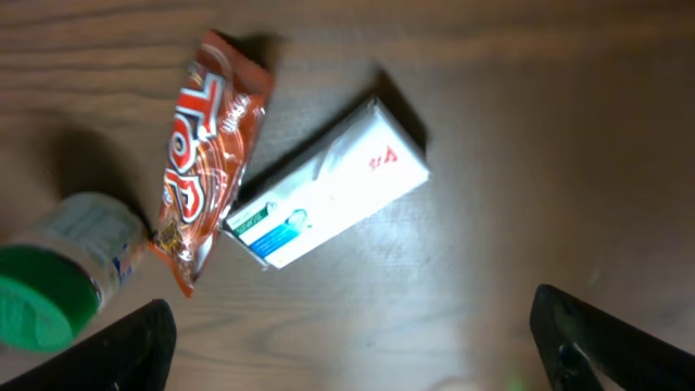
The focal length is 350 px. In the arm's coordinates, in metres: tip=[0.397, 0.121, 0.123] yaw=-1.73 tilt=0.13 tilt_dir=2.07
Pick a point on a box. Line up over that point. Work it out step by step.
Box: pixel (363, 167)
Where the gripper would land: (366, 160)
Error right in the picture ≈ -0.001 m
Error up in the picture ≈ -0.004 m
Picture right, in the arm's axes = (cos(yaw), sin(yaw)) = (cos(-1.73), sin(-1.73)) = (-0.159, -0.987)
Picture up, in the arm's axes = (-sin(yaw), cos(yaw)) = (0.987, -0.159)
Move = error right · picture right + error up · picture up = -0.001 · (-0.159, -0.987) + (-0.004) · (0.987, -0.159) = (-0.004, 0.002) m
New position = tip + move = (0.397, 0.121) + (-0.004, 0.002) = (0.393, 0.123) m
Distance to move = √((-0.004)² + 0.002²) = 0.004 m
Lined up before the move (within 0.02 m)? 0.004 < 0.02, so yes
